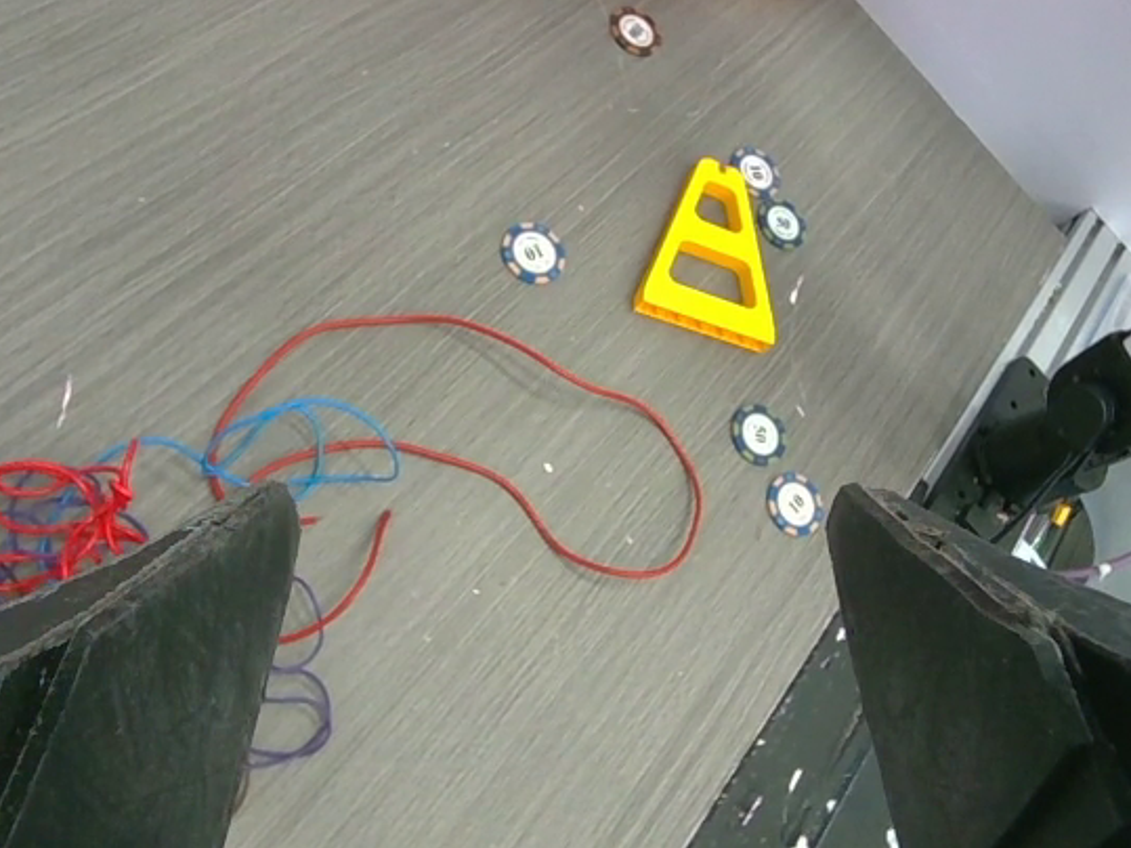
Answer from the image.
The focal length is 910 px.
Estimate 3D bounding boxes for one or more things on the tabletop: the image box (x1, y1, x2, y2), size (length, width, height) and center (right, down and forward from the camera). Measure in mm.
- yellow plastic triangle: [634, 160, 776, 353], [124, 92, 16], [96, -114, 594] mm

